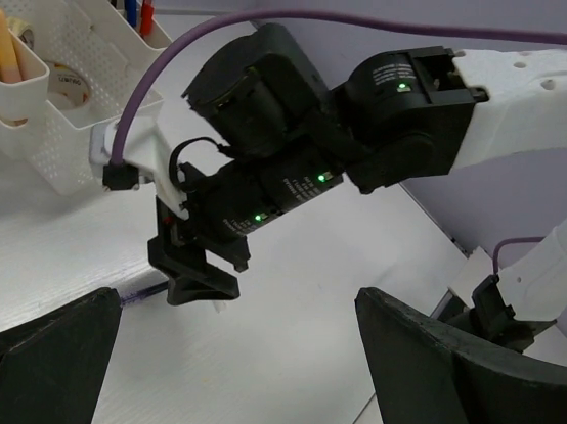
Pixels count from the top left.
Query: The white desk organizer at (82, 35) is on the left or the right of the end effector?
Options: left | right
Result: left
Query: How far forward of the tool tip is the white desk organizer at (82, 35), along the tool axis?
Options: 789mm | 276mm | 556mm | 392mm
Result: 392mm
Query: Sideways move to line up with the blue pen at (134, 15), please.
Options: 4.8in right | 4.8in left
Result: 4.8in left
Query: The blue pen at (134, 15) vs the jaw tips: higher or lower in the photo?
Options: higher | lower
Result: higher
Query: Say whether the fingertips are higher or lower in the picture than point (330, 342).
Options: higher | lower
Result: higher
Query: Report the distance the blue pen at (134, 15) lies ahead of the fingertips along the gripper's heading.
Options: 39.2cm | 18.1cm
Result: 39.2cm
